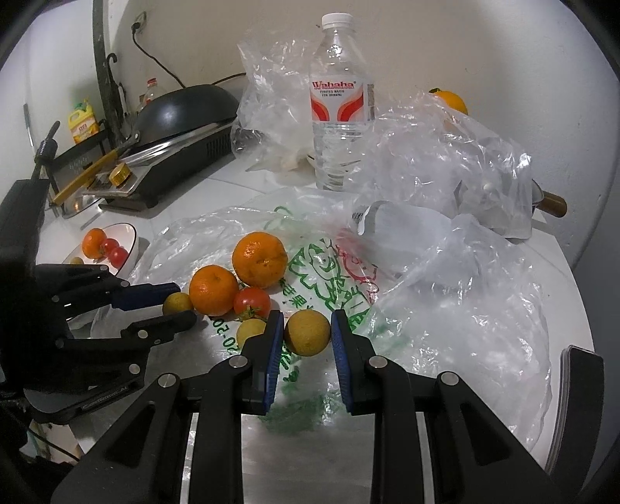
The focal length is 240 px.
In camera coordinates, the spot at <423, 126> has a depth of one hundred forty millimetres.
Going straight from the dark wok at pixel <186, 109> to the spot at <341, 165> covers three hundred ninety millimetres.
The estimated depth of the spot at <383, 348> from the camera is one hundred thirty-seven millimetres.
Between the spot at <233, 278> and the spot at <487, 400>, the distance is one hundred ninety-three millimetres.
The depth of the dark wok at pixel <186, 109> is three hundred eighty-seven millimetres.
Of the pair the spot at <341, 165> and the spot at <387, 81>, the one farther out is the spot at <387, 81>.
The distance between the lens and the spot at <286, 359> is one hundred fifty millimetres.
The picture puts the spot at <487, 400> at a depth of eighty-five millimetres.
